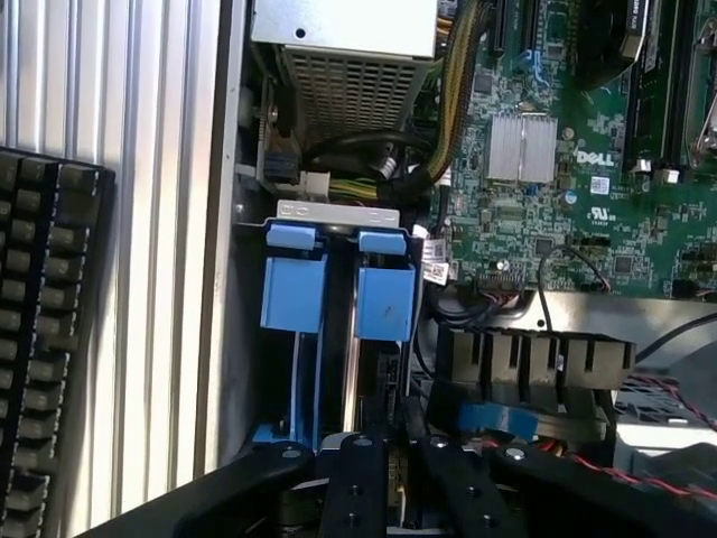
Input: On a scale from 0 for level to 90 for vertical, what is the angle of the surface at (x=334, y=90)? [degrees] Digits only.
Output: 90
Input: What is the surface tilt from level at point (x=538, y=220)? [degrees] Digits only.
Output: 2
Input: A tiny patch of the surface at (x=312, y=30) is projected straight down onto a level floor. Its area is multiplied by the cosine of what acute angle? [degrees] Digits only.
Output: 2
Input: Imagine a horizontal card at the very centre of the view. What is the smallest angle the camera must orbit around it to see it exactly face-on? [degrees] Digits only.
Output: 3
